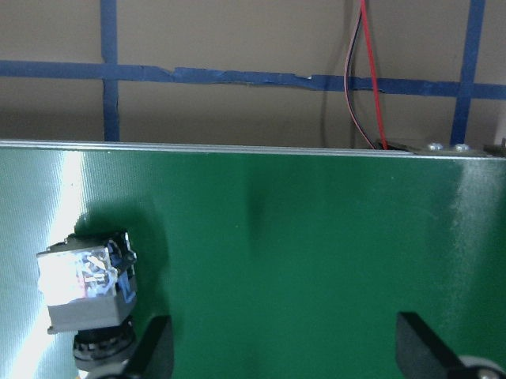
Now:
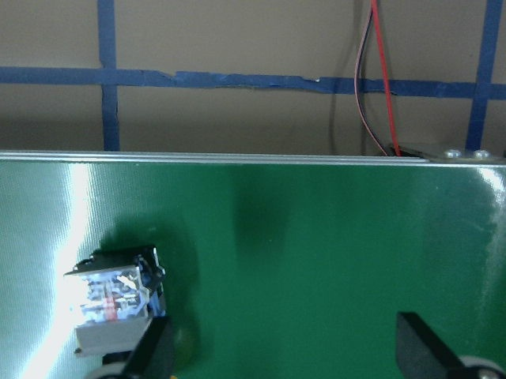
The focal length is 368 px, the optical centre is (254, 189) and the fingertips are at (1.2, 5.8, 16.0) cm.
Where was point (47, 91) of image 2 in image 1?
[50, 85]
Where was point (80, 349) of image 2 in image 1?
[52, 326]
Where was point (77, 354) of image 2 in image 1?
[49, 331]
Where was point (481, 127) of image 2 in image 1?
[464, 124]
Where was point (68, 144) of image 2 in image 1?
[66, 135]
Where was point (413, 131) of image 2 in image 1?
[399, 127]
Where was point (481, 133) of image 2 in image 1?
[465, 130]
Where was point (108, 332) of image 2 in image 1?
[78, 309]
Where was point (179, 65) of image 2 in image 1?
[179, 62]
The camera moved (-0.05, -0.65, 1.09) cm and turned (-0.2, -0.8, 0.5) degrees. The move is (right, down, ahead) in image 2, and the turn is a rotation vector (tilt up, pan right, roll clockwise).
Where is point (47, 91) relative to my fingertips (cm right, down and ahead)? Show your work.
Same point in image 1: (50, 85)
Lens distortion: small
With the camera's turn undone = (50, 85) rotated by (0.2, 0.8, -0.5) degrees = (56, 86)
Shift in x = 56 - 47 = 9 px, too small to triangulate
Depth ≈ 23.0 cm
Right of the camera = (x - centre x) × depth / focal length = (47 - 254) × 23.0 / 368 = -12.9 cm
Down from the camera = (y - centre y) × depth / focal length = (91 - 189) × 23.0 / 368 = -6.1 cm
Offset = (right, down, depth) - fingertips = (-12.9, -6.1, 23.0) - (1.2, 5.8, 16.0) = (-14.1, -11.9, 7.0) cm
If I closed now, would that point be between the fingertips? no
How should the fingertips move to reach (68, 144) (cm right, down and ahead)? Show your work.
Same point in image 1: (66, 135)
Lens distortion: small
With the camera's turn undone = (66, 135) rotated by (0.2, 0.8, -0.5) degrees = (72, 136)
Shift in y = 136 - 144 = -8 px, too small to triangulate
Depth ≈ 23.7 cm
Right of the camera = (x - centre x) × depth / focal length = (68 - 254) × 23.7 / 368 = -12.0 cm
Down from the camera = (y - centre y) × depth / focal length = (144 - 189) × 23.7 / 368 = -2.9 cm
Offset = (right, down, depth) - fingertips = (-12.0, -2.9, 23.7) - (1.2, 5.8, 16.0) = (-13.2, -8.7, 7.7) cm
If I closed now, would that point be between the fingertips? no
